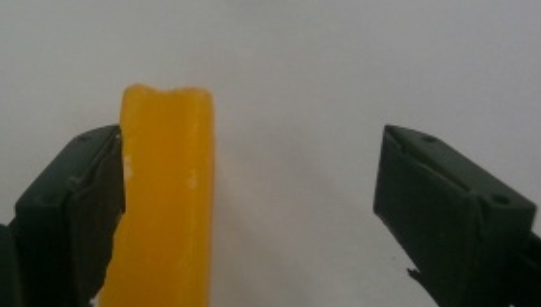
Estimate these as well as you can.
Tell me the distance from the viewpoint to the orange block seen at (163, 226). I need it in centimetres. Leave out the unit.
11
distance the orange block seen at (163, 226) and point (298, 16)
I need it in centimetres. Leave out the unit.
15
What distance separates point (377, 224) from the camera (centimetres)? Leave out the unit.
19
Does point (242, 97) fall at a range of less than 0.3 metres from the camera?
Yes.
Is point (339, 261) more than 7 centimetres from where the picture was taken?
Yes.
